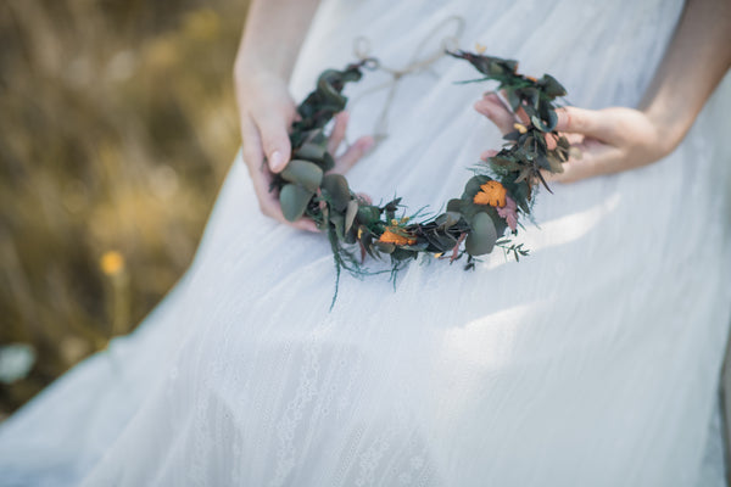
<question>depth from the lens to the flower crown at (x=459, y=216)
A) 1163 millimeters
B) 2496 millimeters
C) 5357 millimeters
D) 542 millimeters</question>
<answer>D</answer>
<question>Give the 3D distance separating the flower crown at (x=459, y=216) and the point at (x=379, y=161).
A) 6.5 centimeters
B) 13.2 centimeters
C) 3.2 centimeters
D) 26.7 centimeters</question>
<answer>B</answer>
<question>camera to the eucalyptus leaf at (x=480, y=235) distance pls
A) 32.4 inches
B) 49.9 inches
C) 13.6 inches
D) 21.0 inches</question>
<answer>D</answer>
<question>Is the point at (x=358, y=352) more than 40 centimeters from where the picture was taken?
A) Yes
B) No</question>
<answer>A</answer>
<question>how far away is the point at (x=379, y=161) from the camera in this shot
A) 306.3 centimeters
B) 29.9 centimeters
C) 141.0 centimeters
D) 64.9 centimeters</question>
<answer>D</answer>
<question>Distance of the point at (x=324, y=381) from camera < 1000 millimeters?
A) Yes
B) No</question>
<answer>A</answer>
